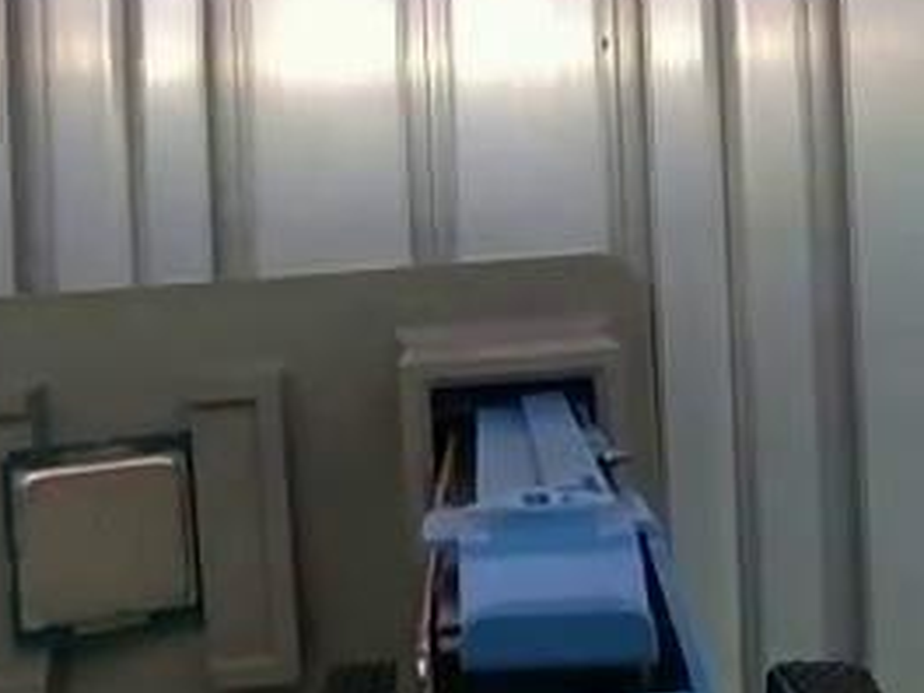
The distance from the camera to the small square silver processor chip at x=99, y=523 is 26 centimeters.
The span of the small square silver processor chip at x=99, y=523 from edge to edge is 3 centimeters.
